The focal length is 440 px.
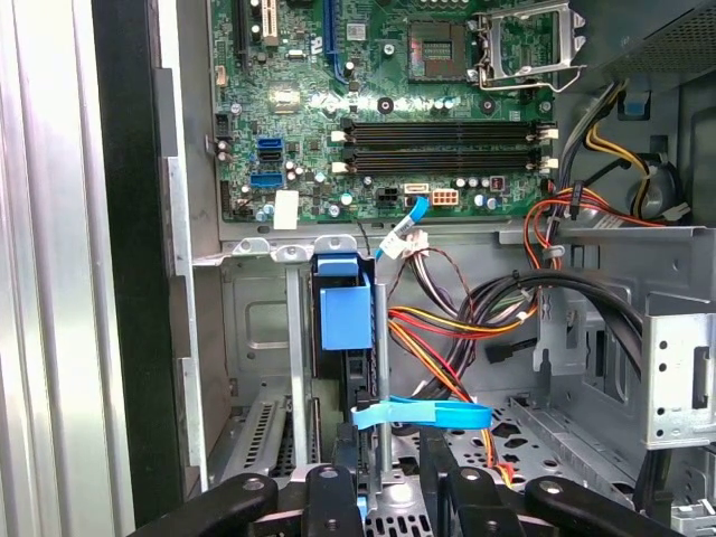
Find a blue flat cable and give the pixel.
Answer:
(425, 415)

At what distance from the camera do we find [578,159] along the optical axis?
0.338m

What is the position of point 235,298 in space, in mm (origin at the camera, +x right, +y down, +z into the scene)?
(-92, 18, 332)

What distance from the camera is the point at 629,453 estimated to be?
258 millimetres

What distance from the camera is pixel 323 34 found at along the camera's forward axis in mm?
307

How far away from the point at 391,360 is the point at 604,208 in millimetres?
185

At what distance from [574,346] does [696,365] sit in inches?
4.09

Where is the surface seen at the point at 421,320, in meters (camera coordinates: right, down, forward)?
(0.039, 0.028, 0.274)

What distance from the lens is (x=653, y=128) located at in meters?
0.341

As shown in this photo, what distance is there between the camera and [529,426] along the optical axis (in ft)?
1.013

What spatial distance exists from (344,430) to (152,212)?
0.102 meters

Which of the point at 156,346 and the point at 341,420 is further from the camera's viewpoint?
the point at 341,420

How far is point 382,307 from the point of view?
19.3 cm

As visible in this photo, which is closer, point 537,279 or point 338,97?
point 537,279

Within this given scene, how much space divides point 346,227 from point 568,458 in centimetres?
20.5

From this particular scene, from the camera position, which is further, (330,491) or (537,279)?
(537,279)

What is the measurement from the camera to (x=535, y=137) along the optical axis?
1.028ft

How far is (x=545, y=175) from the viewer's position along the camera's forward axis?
1.075ft
